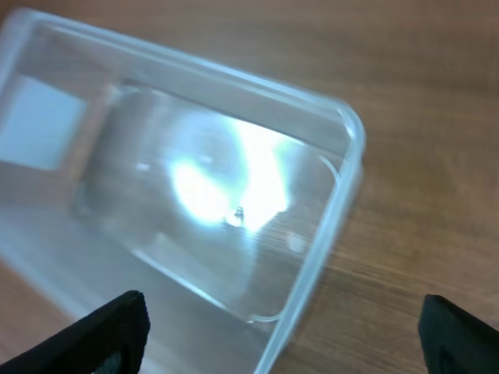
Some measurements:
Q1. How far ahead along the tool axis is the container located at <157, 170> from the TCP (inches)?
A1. 9.0 in

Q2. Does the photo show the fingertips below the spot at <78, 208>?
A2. yes

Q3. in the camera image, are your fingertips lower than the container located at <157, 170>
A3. yes

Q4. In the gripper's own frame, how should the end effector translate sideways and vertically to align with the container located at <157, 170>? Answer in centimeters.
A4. 12.3 cm to the left and 5.1 cm down

